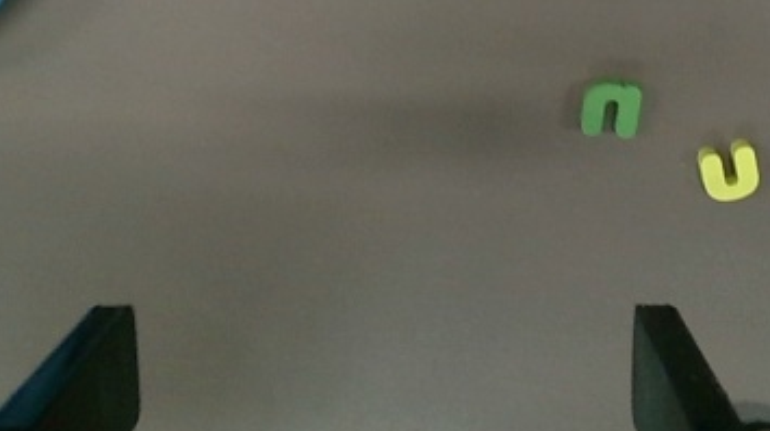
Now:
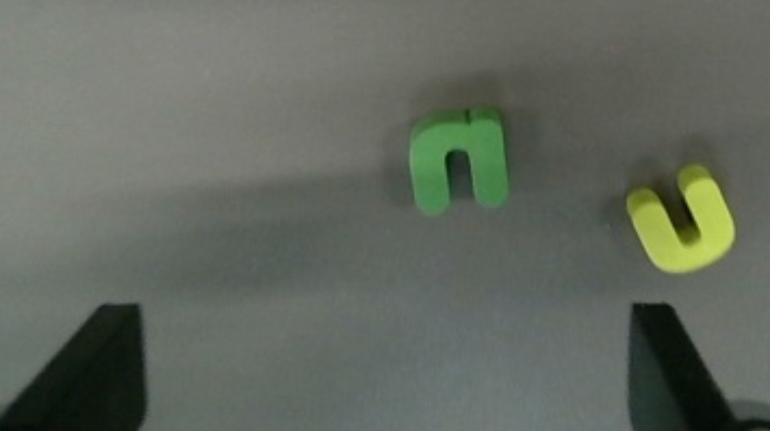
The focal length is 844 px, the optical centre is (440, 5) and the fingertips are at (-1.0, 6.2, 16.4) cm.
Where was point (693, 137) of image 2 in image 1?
[745, 122]
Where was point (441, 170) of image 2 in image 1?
[601, 111]
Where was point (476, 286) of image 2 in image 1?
[600, 185]
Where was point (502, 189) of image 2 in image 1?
[632, 128]
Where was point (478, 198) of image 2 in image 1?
[617, 131]
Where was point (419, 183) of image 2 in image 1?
[586, 116]
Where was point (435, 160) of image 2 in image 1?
[599, 105]
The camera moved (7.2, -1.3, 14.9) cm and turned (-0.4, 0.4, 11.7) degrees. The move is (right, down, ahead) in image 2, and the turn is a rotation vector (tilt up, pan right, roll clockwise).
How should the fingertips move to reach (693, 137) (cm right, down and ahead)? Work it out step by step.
Same point in image 1: (745, 122)
Lens distortion: small
Without the rotation = (745, 122) rotated by (0.4, -0.4, -11.7) degrees = (755, 52)
Parallax in y = 52 − 137 = -85 px
Pixels from centre = 52 − 5 = 47 px
Depth = (focal length × move down − pixels from centre × move ahead) ÷ parallax = (844 × (-1.3) − 47 × 14.9) ÷ (-85) = (-1097.2 − 700.3) ÷ (-85) = -1797.5 ÷ (-85) = 21.1 cm
Right of the camera = (x − centre x) × depth ÷ focal length = (693 − 440) × 21.1 ÷ 844 = 6.3 cm
Down from the camera = (y − centre y) × depth ÷ focal length = (137 − 5) × 21.1 ÷ 844 = 3.3 cm
From the fingertips = (right, down, depth) − fingertips = (6.3, 3.3, 21.1) − (-1.0, 6.2, 16.4) = (7.3, -2.9, 4.7) cm
Between the fingers? no
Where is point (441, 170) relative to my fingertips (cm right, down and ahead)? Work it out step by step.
Same point in image 1: (601, 111)
Lens distortion: small
Without the rotation = (601, 111) rotated by (0.4, -0.4, -11.7) degrees = (612, 71)
Parallax in x = 612 − 441 = 171 px
Pixels from centre = 612 − 440 = 172 px
Depth = (focal length × move right − pixels from centre × move ahead) ÷ parallax = (844 × 7.2 − 172 × 14.9) ÷ 171 = (6076.8 − 2562.8) ÷ 171 = 3514 ÷ 171 = 20.5 cm
Right of the camera = (x − centre x) × depth ÷ focal length = (441 − 440) × 20.5 ÷ 844 = 0.0 cm
Down from the camera = (y − centre y) × depth ÷ focal length = (170 − 5) × 20.5 ÷ 844 = 4.0 cm
From the fingertips = (right, down, depth) − fingertips = (0.0, 4.0, 20.5) − (-1.0, 6.2, 16.4) = (1.0, -2.2, 4.1) cm
Between the fingers? no
